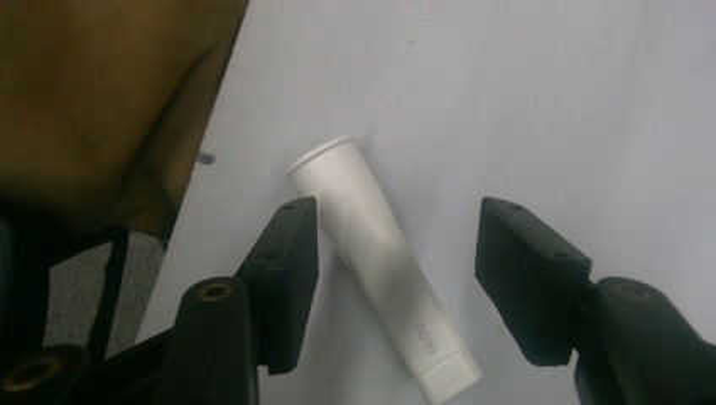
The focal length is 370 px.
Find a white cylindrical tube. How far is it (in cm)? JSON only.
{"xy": [331, 174], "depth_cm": 11.1}
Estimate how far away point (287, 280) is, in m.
0.071
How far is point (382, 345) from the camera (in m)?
0.134
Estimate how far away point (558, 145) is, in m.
0.135
